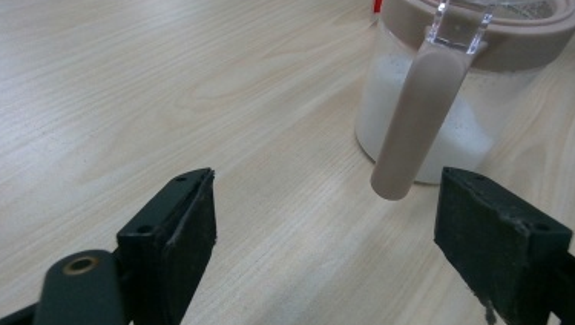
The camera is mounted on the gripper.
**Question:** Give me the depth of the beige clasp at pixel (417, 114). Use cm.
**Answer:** I'd estimate 12.0 centimeters.

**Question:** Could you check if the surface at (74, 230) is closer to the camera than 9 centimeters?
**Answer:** nope

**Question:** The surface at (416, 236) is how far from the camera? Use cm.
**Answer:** 16.7 centimeters from the camera.

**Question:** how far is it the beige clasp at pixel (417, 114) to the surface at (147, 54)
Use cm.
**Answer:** Just about 22.9 centimeters.

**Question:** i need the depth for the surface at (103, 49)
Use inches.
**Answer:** The surface at (103, 49) sits about 10.7 inches away.

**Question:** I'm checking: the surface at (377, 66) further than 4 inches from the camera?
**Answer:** yep

